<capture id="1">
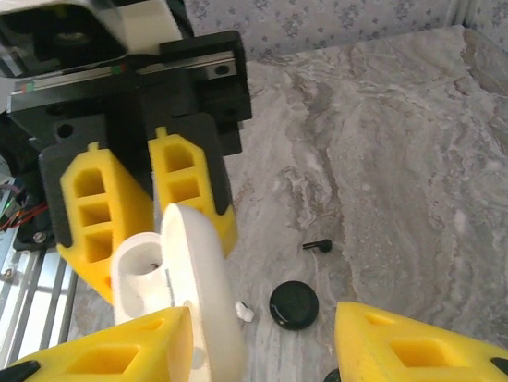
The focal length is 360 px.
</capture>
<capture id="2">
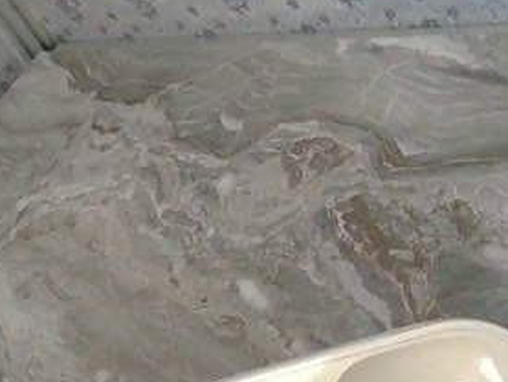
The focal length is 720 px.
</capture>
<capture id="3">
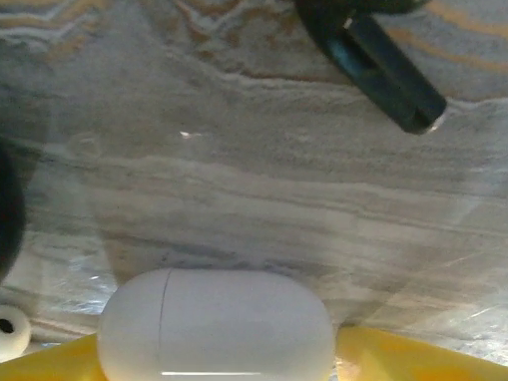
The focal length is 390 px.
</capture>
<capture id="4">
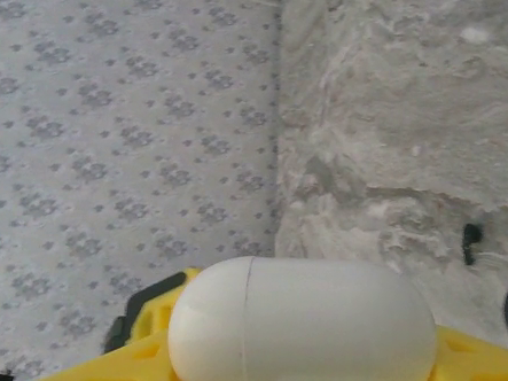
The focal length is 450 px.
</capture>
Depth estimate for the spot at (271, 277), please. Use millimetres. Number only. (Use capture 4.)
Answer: 78
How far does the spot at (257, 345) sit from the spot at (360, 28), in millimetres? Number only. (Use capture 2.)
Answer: 326
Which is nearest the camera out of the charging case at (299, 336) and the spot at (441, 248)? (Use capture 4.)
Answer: charging case at (299, 336)
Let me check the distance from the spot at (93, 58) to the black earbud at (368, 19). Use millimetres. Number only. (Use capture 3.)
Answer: 34
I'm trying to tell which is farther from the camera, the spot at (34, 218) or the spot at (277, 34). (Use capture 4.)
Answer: spot at (277, 34)
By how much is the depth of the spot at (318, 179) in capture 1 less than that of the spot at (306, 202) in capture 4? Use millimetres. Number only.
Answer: 156
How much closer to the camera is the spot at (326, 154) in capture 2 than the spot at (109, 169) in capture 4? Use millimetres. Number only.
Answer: 199
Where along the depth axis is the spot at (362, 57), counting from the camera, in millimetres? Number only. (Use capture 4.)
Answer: 515
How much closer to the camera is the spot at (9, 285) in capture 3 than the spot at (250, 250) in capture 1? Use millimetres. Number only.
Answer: 337
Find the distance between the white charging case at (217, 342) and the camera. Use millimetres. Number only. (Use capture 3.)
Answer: 68
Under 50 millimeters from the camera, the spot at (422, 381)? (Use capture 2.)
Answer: Nope
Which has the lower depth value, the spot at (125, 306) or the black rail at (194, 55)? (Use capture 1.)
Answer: spot at (125, 306)
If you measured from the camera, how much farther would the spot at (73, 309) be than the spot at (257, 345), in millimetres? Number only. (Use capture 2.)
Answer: 82
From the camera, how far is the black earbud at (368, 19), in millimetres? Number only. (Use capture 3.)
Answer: 42
